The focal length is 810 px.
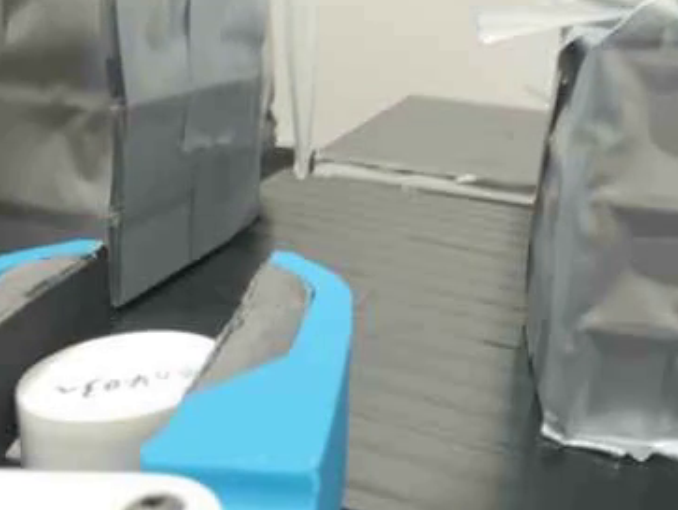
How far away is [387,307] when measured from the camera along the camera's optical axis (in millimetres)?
302

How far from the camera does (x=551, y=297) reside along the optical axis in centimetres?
22.4

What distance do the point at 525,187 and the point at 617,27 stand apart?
228 millimetres

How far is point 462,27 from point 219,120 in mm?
586

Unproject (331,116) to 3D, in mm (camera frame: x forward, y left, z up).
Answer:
(941, 9, 161)

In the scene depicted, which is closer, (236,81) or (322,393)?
(322,393)

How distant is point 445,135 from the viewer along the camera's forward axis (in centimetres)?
50.2

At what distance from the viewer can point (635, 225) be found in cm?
20.9

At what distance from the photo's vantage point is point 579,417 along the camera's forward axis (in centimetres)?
23.0

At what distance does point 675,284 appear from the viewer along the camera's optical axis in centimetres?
21.3

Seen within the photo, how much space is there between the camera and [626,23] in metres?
0.190

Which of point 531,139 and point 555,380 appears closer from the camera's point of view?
point 555,380

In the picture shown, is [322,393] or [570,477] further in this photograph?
[570,477]

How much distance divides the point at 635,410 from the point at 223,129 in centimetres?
18.6

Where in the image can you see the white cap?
[92, 411]

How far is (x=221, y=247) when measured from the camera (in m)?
0.344

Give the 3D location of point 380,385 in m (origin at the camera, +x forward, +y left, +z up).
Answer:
(0.256, -0.013, -0.041)

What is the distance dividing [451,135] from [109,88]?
27.7cm
